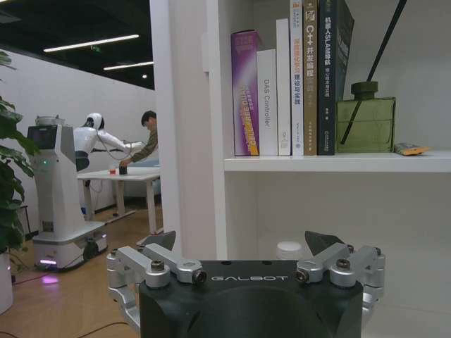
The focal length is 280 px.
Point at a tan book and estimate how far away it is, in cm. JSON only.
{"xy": [310, 77], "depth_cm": 42.0}
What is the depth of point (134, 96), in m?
5.216
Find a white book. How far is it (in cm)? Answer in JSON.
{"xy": [267, 102], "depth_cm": 44.9}
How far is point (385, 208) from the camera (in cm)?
58.2
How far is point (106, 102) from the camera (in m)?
4.587
